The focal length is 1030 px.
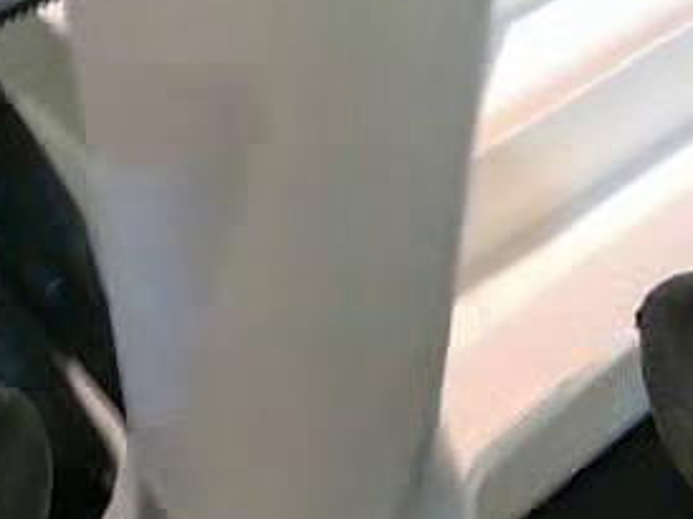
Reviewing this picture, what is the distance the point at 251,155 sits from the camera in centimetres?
7.7

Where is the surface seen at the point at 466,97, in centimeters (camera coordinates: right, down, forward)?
(0.9, -1.3, 8.1)

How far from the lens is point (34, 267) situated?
158mm

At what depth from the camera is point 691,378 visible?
9.3cm

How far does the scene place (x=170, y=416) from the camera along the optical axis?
0.316 ft

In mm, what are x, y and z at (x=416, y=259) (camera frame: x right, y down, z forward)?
(6, 0, 87)

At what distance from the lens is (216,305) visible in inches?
3.38

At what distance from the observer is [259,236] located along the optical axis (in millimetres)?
82

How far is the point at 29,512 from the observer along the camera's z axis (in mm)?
88

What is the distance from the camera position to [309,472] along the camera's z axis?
3.87 inches

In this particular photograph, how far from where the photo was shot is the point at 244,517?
10.4 cm

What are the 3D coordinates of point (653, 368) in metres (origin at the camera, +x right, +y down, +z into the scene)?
(0.029, 0.010, 0.099)
